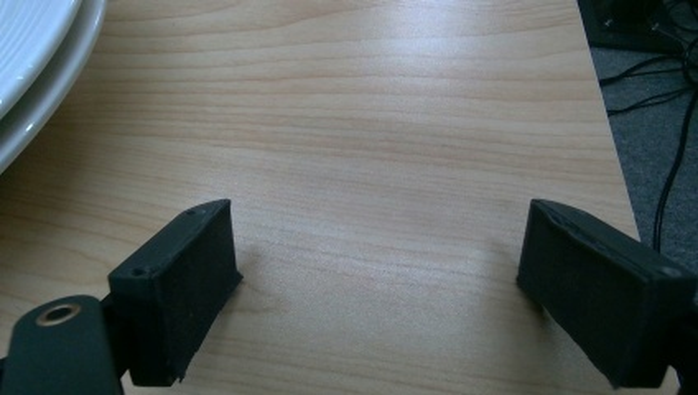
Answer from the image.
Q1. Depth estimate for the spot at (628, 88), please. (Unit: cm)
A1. 104.0 cm

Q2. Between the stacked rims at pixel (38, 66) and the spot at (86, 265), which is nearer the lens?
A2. The stacked rims at pixel (38, 66)

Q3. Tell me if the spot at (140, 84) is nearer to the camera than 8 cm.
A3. No

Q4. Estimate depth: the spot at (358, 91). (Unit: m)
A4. 0.139 m

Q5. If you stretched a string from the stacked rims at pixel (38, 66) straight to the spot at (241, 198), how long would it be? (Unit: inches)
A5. 2.3 in

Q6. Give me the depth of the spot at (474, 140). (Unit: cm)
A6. 12.8 cm

